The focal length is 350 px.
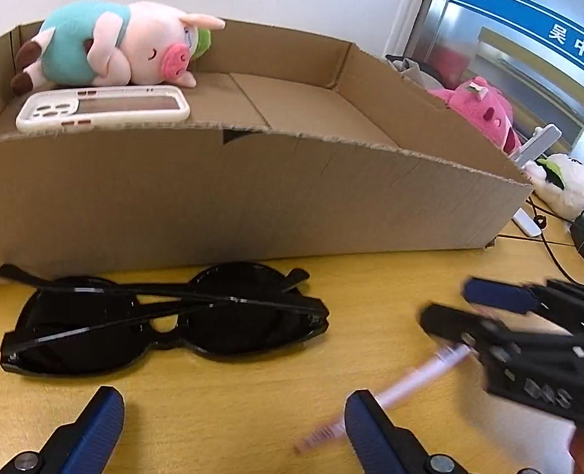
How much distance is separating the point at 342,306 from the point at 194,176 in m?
0.10

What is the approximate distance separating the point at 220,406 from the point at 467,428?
0.13 meters

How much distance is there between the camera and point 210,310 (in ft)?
0.45

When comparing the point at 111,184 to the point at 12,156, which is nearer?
the point at 12,156

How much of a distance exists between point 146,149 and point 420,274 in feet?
0.62

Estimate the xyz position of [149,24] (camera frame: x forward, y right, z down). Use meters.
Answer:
(0.267, -0.123, -0.214)

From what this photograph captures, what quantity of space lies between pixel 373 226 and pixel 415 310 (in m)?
0.06

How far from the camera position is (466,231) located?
239 millimetres

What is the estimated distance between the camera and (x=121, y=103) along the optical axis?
0.902 ft

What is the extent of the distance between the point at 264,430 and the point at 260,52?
17.45 inches

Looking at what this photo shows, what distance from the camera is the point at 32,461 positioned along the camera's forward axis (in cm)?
5.1

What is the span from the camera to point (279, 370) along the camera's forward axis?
0.458ft

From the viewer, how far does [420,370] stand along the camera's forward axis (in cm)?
16.4

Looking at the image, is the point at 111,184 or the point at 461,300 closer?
the point at 111,184

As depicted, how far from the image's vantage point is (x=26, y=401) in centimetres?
9.2

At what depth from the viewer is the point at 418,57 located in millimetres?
965

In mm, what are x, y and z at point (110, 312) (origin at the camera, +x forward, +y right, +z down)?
(118, -70, 28)

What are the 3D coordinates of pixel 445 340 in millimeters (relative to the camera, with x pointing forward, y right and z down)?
(185, 94, 57)

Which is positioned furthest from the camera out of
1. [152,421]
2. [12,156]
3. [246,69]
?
[246,69]

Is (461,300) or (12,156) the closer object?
(12,156)

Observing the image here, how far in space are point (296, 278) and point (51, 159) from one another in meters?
0.12

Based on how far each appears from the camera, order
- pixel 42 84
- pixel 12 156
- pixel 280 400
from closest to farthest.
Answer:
pixel 12 156
pixel 280 400
pixel 42 84

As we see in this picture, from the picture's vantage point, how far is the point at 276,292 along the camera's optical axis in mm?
154
